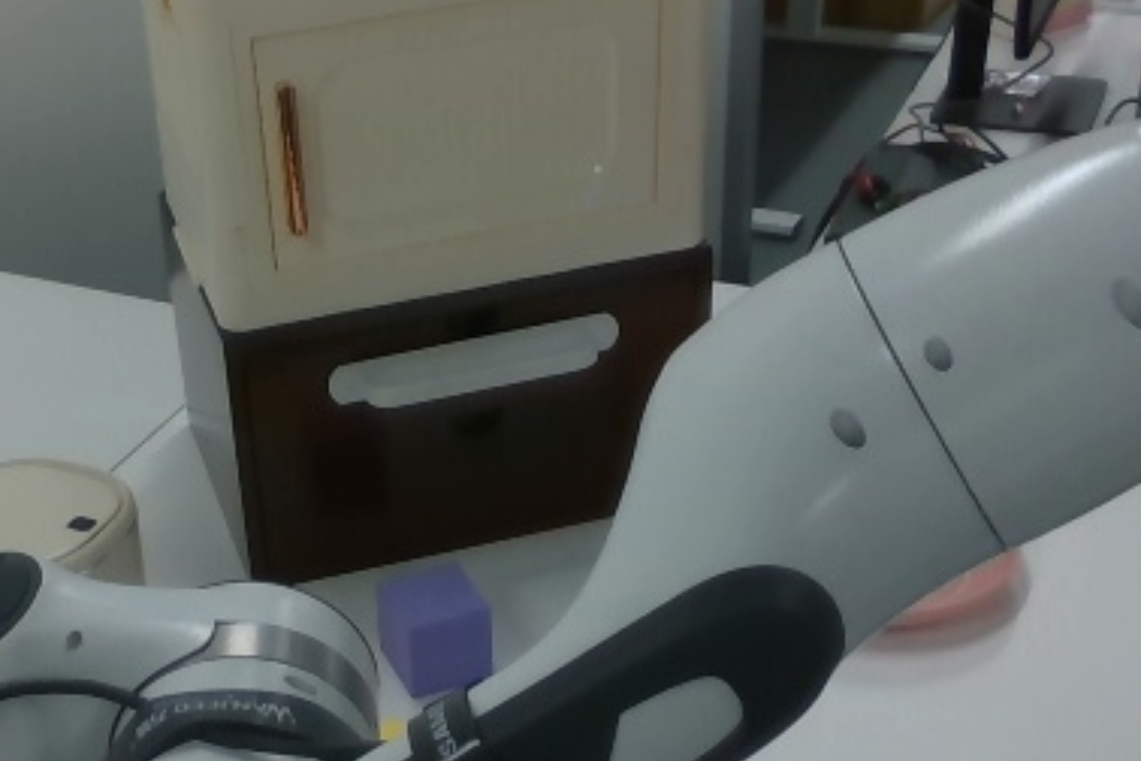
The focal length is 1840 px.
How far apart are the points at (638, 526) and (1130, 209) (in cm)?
16.2
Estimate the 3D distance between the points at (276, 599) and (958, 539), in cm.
23.2
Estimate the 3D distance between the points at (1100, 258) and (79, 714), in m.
0.35
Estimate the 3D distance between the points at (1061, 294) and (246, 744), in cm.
27.7
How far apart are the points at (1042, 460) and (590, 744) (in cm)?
15.2
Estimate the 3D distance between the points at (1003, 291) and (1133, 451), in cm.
6.1
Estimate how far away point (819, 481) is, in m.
0.53
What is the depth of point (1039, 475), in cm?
52.8
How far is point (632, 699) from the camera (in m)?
0.53
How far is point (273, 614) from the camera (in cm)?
64.5
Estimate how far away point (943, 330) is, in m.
0.52
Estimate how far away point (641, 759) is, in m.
0.54
